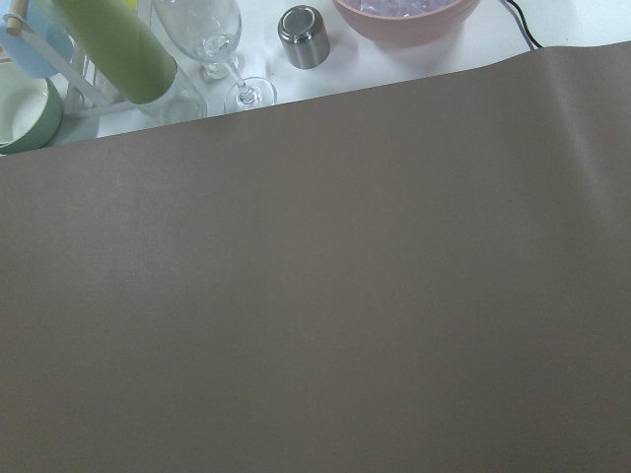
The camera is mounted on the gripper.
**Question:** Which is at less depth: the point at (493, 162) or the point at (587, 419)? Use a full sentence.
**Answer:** Comparing the point at (493, 162) and the point at (587, 419), the smaller distance from the camera belongs to the point at (587, 419).

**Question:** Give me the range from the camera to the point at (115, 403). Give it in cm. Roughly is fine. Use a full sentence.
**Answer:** The point at (115, 403) appears at a camera distance of 40 cm.

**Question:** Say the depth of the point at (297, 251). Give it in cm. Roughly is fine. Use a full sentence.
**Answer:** From the viewpoint of this photo, the point at (297, 251) is 40 cm away.

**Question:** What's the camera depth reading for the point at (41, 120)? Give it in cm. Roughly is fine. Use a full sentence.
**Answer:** Seen from the camera, the point at (41, 120) lies at a depth of 58 cm.

